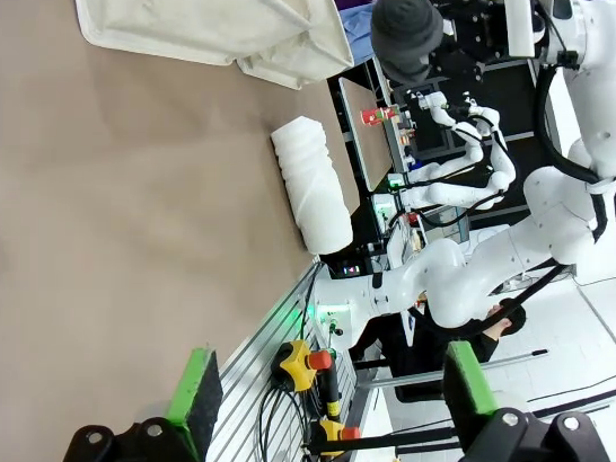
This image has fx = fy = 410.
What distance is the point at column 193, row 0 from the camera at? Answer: It's 0.292 m away.
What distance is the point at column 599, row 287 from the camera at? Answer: It's 3.571 m away.
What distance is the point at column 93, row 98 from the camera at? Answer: It's 0.290 m away.
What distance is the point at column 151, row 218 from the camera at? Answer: It's 0.339 m away.
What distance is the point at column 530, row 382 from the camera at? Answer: It's 2.725 m away.
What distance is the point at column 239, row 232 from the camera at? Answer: It's 0.479 m away.
